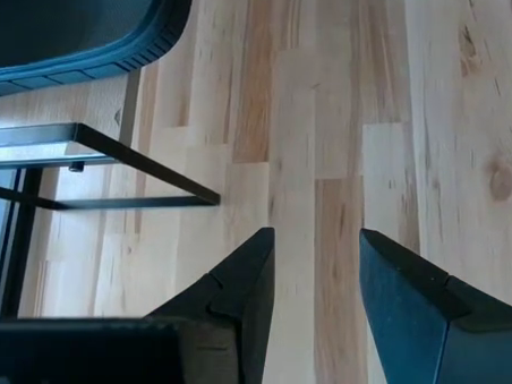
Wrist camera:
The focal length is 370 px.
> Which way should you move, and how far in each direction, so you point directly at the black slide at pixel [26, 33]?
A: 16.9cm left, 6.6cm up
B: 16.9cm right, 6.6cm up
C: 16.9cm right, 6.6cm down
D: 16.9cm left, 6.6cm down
A
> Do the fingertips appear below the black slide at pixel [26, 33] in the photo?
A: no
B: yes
B
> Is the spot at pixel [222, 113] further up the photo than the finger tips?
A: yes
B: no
A
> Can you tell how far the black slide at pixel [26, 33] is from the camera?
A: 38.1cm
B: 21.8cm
B
